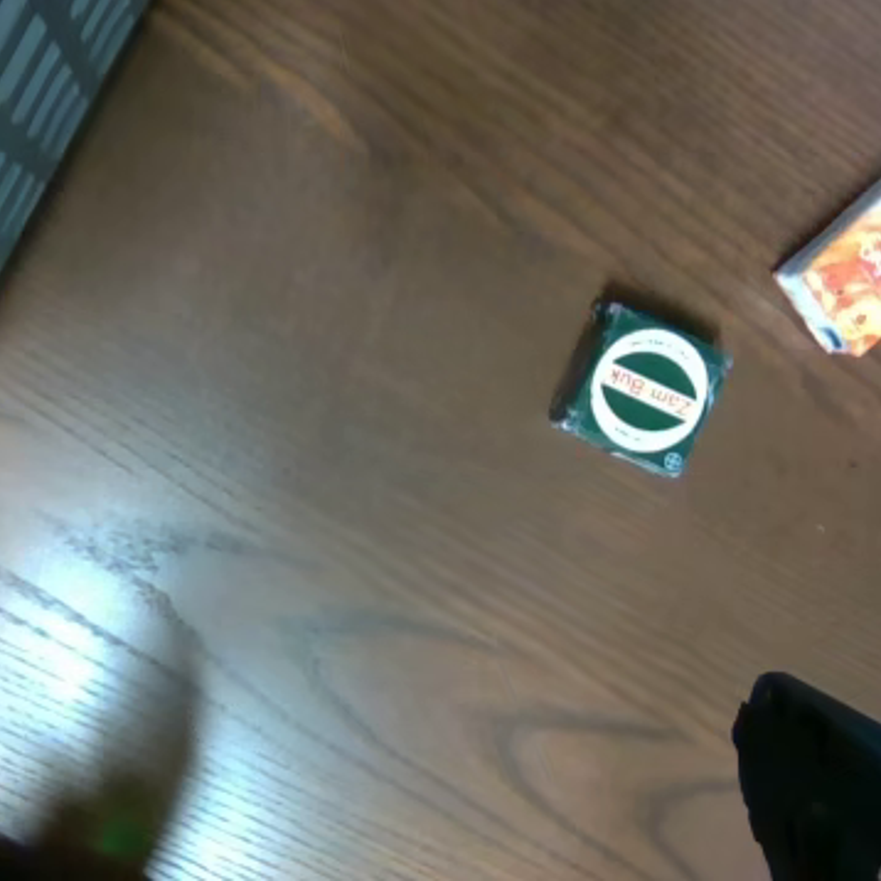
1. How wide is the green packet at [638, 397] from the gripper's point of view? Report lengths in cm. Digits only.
6.3
